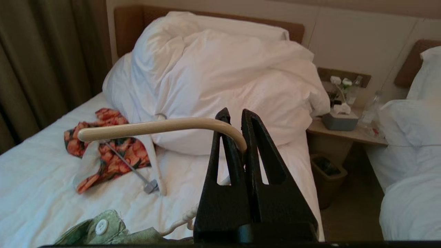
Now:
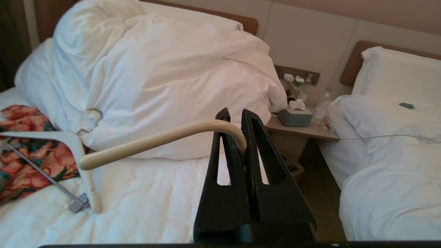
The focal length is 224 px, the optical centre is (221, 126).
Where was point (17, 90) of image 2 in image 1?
[103, 96]
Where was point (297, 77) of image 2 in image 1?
[344, 79]
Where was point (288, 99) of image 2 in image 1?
[333, 103]
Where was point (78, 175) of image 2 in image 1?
[149, 165]
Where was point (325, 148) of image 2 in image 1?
[372, 153]
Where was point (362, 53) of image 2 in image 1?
[421, 53]
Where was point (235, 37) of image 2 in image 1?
[279, 48]
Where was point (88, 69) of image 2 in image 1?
[156, 82]
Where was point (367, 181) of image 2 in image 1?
[410, 190]
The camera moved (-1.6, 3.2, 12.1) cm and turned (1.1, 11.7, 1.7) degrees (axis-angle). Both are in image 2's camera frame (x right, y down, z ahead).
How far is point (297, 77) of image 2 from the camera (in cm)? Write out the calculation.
Same point in image 1: (344, 79)
Lens distortion: small
Without the rotation = (344, 79) rotated by (-1.1, -11.7, -1.7) degrees = (288, 84)
Parallax in x = 288 − 297 = -9 px, too small to triangulate
Estimated depth ≈ 150.7 cm
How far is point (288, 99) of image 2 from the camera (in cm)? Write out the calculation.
Same point in image 1: (333, 103)
Lens distortion: small
Without the rotation = (333, 103) rotated by (-1.1, -11.7, -1.7) degrees = (280, 106)
Parallax in x = 280 − 288 = -8 px, too small to triangulate
Estimated depth ≈ 144.4 cm
